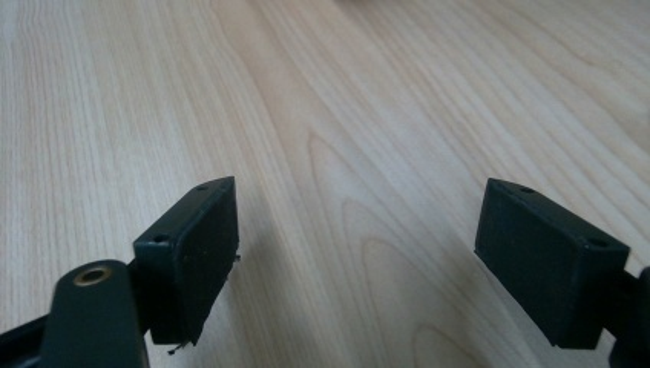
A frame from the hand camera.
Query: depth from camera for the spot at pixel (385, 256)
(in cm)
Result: 10.8 cm.
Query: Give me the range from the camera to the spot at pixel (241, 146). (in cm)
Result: 13.0 cm.
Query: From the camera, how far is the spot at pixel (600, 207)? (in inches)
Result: 4.5 in.
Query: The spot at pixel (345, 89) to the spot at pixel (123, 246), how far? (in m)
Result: 0.103 m.
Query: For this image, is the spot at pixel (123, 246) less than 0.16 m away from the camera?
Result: Yes.
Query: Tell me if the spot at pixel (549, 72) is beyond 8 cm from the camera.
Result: Yes.
